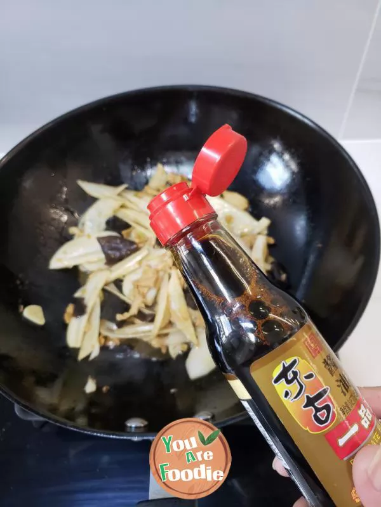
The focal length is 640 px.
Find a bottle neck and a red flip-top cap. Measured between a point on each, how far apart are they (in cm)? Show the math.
Bottle neck: pixel (233, 295), depth ≈ 29.8 cm
Red flip-top cap: pixel (202, 183), depth ≈ 28.7 cm
Difference in the image plane ≈ 5.3 cm
Depth difference = 29.8 - 28.7 = 1.1 cm
Distance = √(difference in the image plane² + depth difference²) = √(5.3² + 1.1²) = 5.4 cm
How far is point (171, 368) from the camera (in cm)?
42.7
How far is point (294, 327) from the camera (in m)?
0.292
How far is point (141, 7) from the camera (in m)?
0.437
